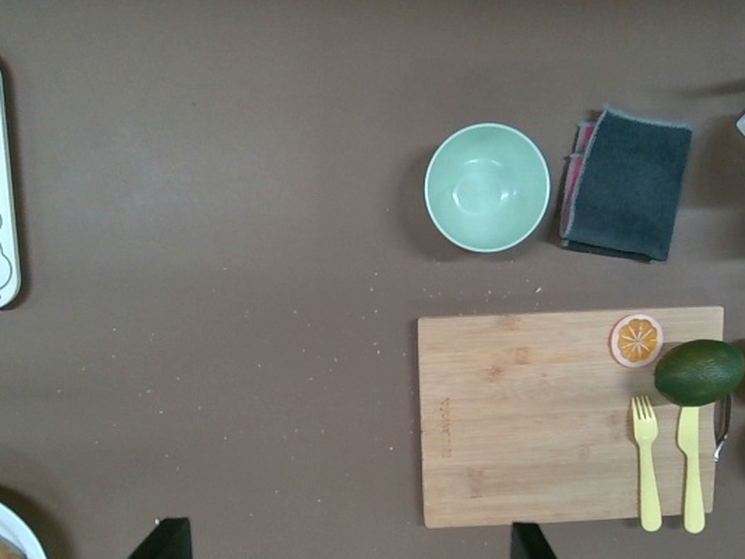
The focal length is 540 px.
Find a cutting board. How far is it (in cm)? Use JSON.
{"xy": [526, 394], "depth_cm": 58.4}
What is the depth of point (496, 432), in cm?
59.1
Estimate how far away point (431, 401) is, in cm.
58.5
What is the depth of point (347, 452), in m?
0.608
